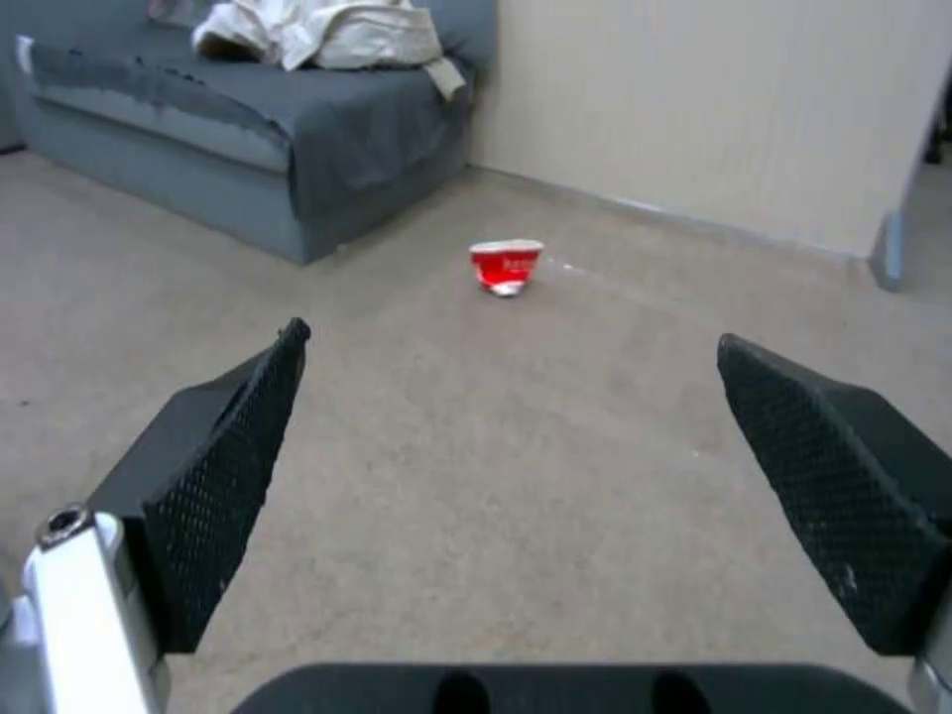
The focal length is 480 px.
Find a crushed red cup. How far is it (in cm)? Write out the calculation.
Pixel: (506, 264)
Edge pixels: (474, 268), (534, 268)
Span in the image = 534 − 474 = 60 px
Real span ≈ 12.9 cm
Distance from the camera = focal length × real span / span in the image = 480 × 12.9 / 60 = 103.2 cm
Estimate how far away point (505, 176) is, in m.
1.609
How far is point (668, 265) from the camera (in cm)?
119.7
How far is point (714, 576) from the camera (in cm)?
58.4
